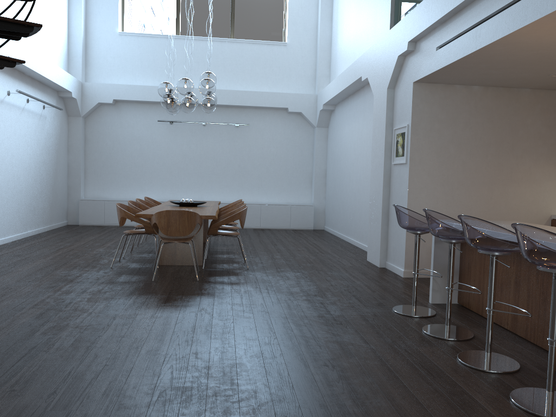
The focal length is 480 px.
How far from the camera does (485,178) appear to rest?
20.7 feet

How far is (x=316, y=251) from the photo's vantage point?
8.29 meters

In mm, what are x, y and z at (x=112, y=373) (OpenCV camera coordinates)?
(-1011, 1008, 2945)

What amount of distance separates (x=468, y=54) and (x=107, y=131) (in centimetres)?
919

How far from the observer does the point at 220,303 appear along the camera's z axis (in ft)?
15.3

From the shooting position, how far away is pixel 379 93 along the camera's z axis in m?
7.10

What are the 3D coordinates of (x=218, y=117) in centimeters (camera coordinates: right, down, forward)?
(-149, -227, 1195)

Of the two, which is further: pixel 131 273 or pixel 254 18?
pixel 254 18

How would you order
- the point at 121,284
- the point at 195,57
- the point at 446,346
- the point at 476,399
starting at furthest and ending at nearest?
the point at 195,57 → the point at 121,284 → the point at 446,346 → the point at 476,399

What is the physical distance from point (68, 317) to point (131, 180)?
26.7ft

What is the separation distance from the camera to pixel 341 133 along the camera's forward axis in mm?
10570

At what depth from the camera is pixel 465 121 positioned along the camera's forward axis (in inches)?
245

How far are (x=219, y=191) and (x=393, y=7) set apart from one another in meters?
6.62

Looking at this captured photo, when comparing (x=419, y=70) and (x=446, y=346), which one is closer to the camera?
(x=446, y=346)

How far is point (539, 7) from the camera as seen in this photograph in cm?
367

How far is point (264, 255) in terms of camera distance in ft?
25.3

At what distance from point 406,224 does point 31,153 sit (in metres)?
7.64

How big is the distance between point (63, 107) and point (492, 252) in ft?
33.7

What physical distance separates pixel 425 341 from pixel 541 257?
1428 millimetres

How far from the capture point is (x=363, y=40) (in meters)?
9.07

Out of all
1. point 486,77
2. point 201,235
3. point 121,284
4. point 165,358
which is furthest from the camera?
point 201,235

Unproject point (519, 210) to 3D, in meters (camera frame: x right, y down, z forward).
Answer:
(3.20, 0.03, 6.38)

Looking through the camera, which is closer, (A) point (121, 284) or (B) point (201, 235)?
(A) point (121, 284)
